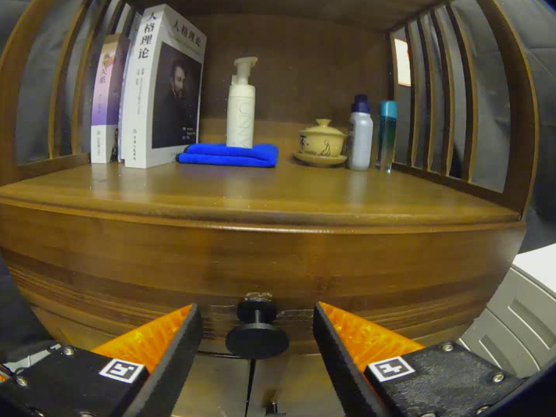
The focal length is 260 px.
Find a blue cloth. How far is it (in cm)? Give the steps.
Location: (204, 153)
Endpoints: (178, 155), (277, 155)
Size in the image = 277 - 178 = 99 px
Physical size ≈ 13.7 cm
Distance = focal length * physical size / size in the image = 260 * 13.7 / 99 = 36.0 cm
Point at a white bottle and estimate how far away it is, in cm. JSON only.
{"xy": [243, 90], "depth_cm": 35.5}
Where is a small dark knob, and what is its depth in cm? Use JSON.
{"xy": [257, 340], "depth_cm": 12.4}
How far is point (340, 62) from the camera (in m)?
0.43
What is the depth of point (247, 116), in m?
0.37
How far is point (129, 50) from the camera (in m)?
0.28
